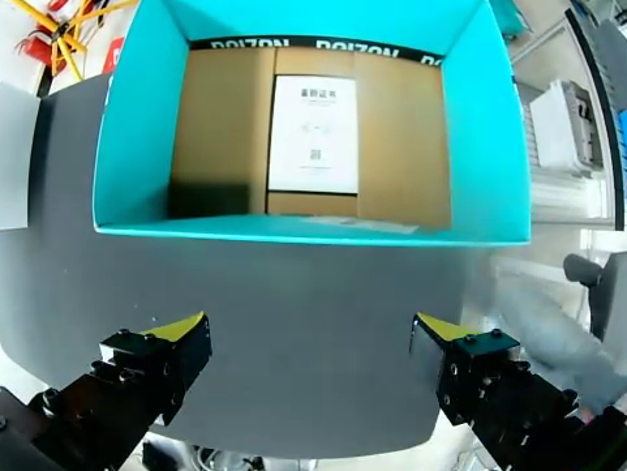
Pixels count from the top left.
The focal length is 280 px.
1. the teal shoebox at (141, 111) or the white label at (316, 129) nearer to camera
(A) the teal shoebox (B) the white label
A
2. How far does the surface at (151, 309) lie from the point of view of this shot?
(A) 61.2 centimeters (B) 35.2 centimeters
B
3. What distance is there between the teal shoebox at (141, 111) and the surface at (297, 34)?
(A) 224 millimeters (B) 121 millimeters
A
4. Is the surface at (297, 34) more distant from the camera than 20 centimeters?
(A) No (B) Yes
B
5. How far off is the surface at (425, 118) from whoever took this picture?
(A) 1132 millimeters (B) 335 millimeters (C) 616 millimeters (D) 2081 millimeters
B
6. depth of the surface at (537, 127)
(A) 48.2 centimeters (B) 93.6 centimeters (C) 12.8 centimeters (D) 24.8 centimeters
B
